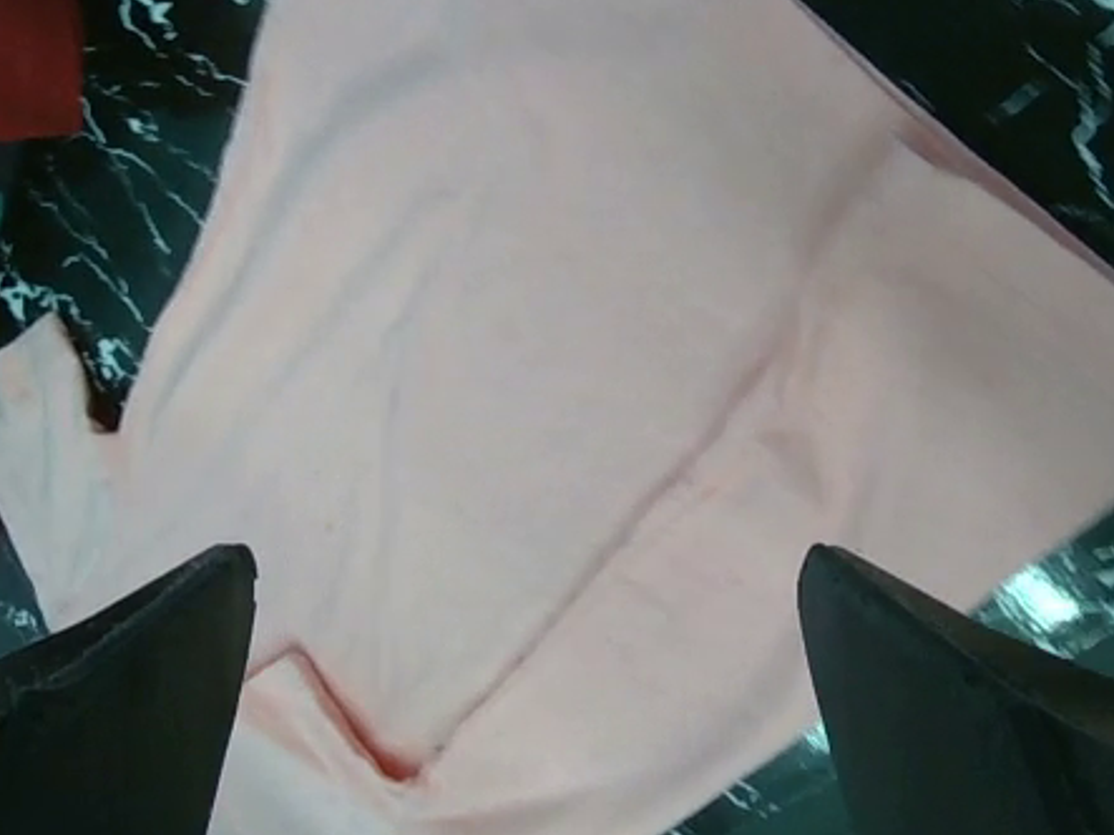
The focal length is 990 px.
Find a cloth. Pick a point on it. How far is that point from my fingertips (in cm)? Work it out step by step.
Where the fingertips would meet: pixel (524, 567), depth ≈ 14.9 cm
Cloth: pixel (584, 303), depth ≈ 36.0 cm
Ahead = object depth - fingertip depth = 36.0 - 14.9 = 21.1 cm
Right of the fingertips ≈ 2.0 cm
Down from the fingertips ≈ -6.9 cm
Straight-line distance = √(ahead² + right² + down²) = √(21.1² + 2.0² + (-6.9)²) = 22.3 cm
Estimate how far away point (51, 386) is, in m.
0.575
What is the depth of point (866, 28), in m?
0.279
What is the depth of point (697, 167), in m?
0.317
